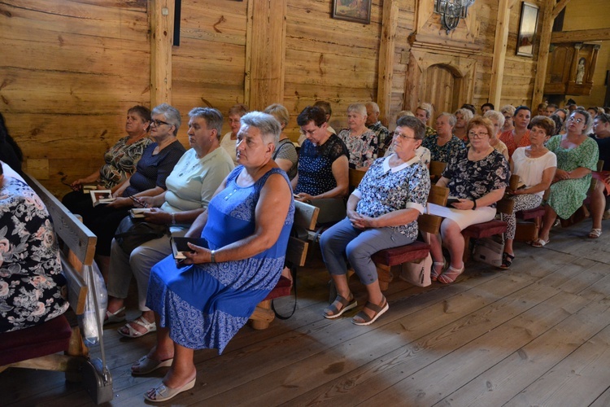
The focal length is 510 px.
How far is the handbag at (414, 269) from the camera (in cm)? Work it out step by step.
Opposite edges: (427, 254), (427, 286)
Real size ≈ 23.2 cm
Size in the image = 286 - 254 = 32 px
Distance from the camera = focal length × real size / size in the image = 510 × 23.2 / 32 = 369.8 cm
